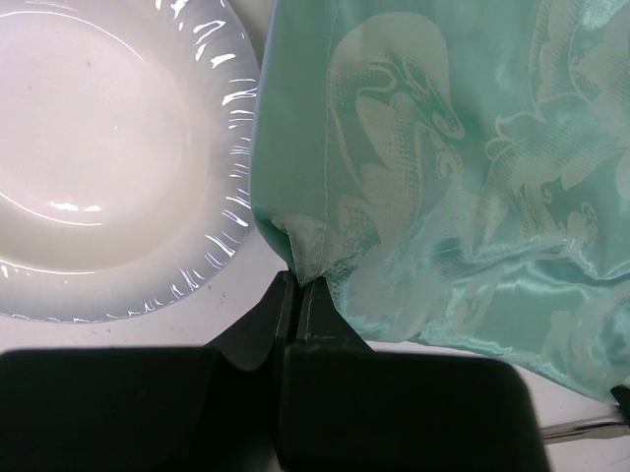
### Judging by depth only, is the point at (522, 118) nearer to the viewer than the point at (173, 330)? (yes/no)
Yes

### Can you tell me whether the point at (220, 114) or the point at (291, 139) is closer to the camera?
point at (291, 139)

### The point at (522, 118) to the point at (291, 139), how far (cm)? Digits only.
14.3

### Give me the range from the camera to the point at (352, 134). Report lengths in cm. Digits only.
19.5

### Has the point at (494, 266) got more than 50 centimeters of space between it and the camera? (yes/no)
No

